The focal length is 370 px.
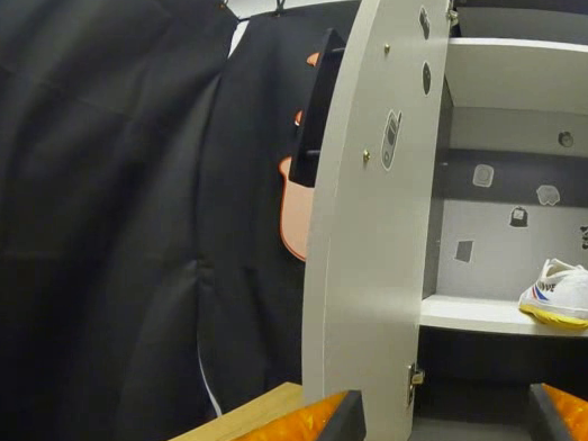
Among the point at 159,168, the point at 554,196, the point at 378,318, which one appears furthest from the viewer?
the point at 159,168

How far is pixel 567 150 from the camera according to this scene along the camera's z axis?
1.782ft

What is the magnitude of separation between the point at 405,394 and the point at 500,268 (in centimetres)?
39.3

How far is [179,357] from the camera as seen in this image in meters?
0.978

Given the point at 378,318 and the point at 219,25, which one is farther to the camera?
the point at 219,25

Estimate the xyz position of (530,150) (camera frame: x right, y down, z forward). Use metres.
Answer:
(0.452, -0.168, 0.585)

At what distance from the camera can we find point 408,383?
36.9 cm

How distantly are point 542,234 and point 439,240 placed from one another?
209mm

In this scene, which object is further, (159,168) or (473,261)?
(159,168)

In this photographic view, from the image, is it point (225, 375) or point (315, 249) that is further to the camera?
point (225, 375)

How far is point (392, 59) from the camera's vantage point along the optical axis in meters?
0.252

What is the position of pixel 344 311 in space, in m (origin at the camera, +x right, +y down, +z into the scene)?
(0.028, 0.062, 0.213)

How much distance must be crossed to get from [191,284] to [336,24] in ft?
3.367

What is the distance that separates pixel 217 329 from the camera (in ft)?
3.433

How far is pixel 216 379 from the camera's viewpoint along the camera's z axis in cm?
103.8

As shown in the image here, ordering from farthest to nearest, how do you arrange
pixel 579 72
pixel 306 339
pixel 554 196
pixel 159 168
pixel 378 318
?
pixel 159 168
pixel 554 196
pixel 579 72
pixel 378 318
pixel 306 339

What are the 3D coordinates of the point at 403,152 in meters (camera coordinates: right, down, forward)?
(0.093, -0.069, 0.301)

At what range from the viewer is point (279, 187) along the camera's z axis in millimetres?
1057

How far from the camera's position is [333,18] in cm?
108.3

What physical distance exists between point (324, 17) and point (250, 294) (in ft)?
3.499

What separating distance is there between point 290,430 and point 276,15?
4.796 feet

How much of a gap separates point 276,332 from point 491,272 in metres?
0.695

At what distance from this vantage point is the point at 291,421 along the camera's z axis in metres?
0.118
